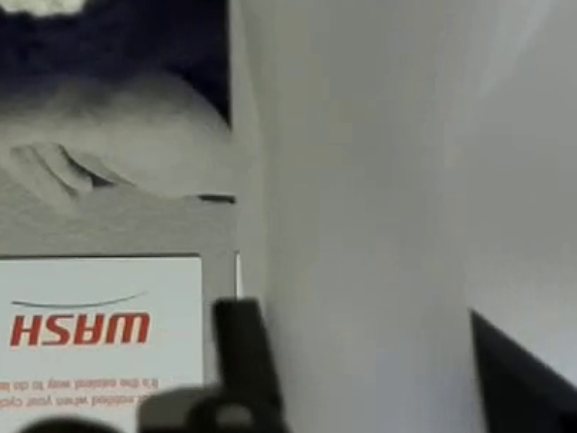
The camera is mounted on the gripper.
(1) Locate a wall notice with one point.
Solution: (49, 347)
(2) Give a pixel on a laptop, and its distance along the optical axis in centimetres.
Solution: not visible
